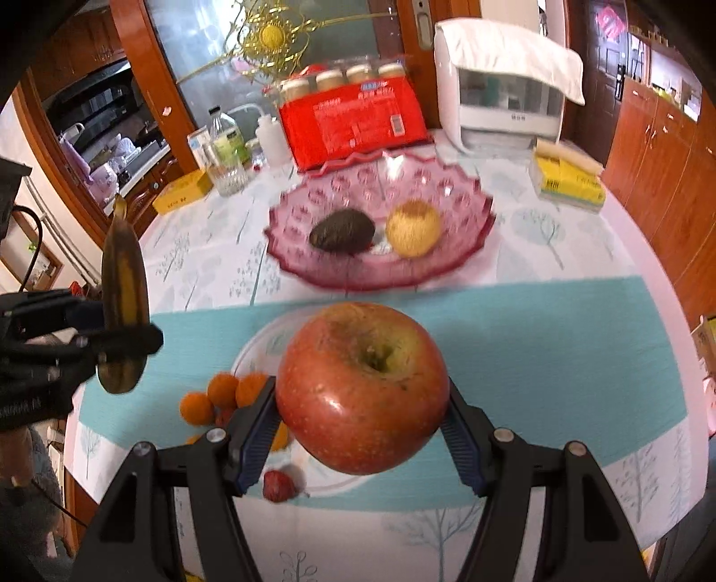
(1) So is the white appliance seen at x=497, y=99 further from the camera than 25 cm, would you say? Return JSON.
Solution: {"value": true}
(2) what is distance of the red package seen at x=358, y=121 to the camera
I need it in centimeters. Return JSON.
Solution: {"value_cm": 44.6}
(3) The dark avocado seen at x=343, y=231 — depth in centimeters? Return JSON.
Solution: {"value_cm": 31.5}
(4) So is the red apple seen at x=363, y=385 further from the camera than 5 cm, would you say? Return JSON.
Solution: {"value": true}
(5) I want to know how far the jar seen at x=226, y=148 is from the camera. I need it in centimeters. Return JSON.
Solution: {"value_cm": 53.5}
